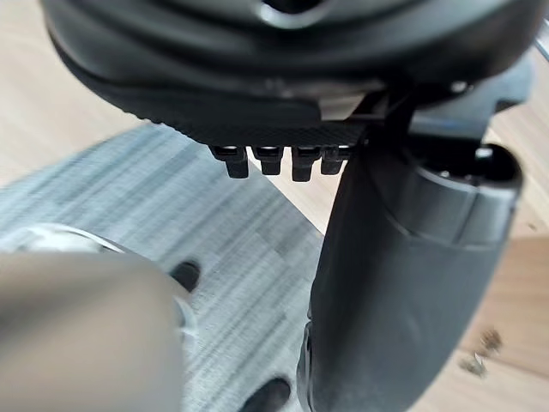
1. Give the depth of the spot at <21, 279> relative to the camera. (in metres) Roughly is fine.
I'd say 0.11 metres.
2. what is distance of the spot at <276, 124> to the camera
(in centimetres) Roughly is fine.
That's 6 centimetres.
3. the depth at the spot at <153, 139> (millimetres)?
Close to 593 millimetres.
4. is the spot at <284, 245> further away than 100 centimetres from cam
no
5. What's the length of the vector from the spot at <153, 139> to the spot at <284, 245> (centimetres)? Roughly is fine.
Around 39 centimetres, point to point.
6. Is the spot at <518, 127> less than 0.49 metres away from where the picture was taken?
yes
